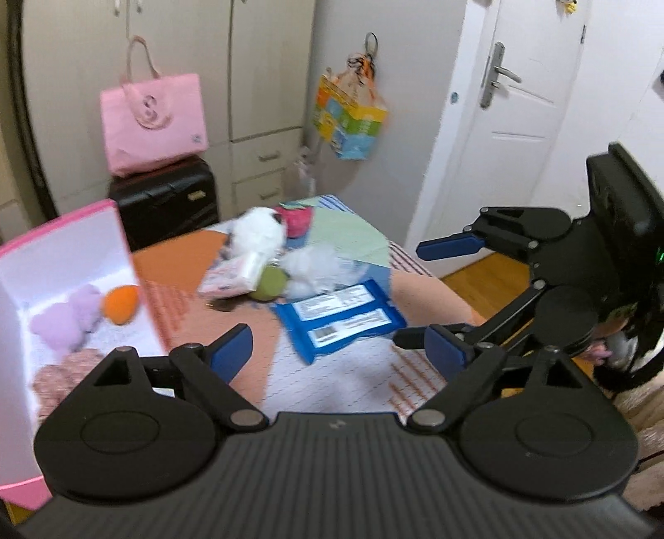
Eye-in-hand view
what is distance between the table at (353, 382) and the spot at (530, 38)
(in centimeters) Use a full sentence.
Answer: The distance of the table at (353, 382) from the spot at (530, 38) is about 114.4 cm.
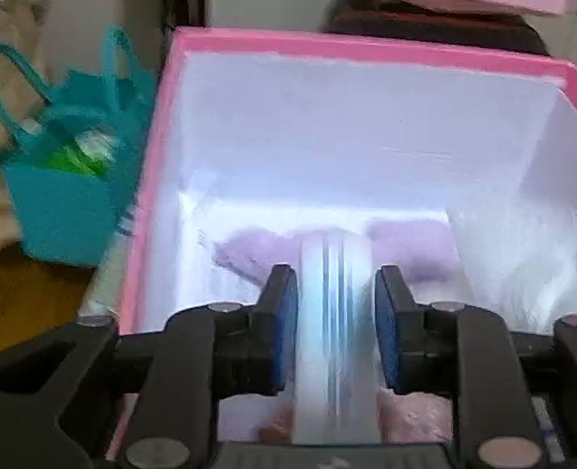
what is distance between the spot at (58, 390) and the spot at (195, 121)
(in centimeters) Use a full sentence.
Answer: The distance of the spot at (58, 390) from the spot at (195, 121) is about 23.4 cm.
